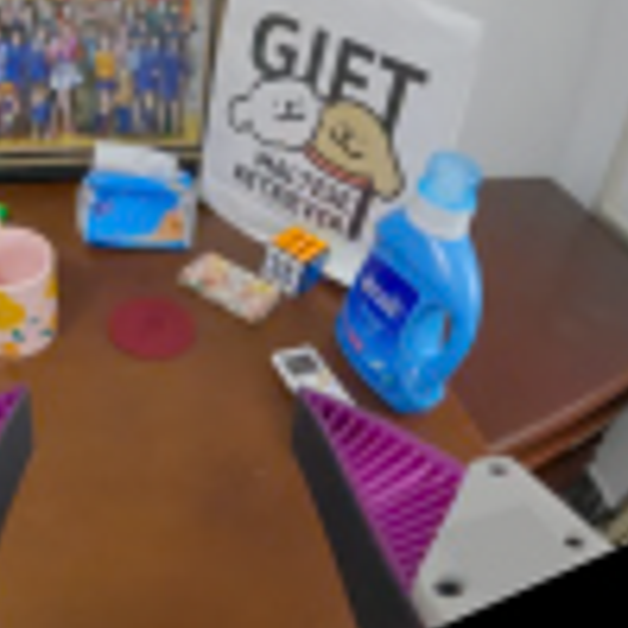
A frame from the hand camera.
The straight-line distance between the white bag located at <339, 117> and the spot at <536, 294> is 575 millimeters.
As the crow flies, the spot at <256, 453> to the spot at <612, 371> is 685 millimeters.
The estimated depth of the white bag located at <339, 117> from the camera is 593 millimeters.
